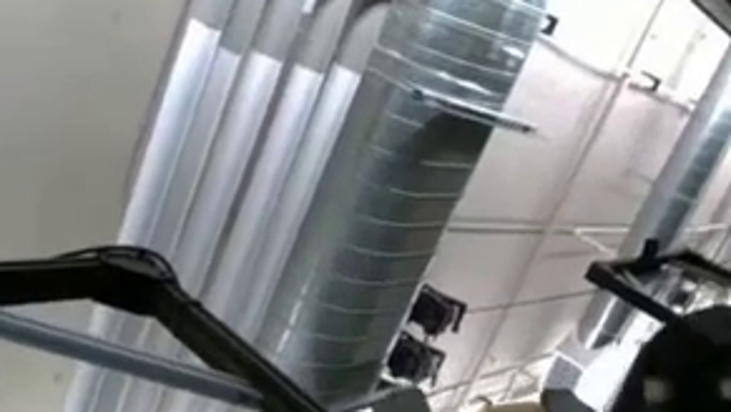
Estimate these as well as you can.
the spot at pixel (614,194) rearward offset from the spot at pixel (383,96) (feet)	7
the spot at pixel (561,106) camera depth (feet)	13
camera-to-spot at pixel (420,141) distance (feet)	9
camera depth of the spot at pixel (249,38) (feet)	7
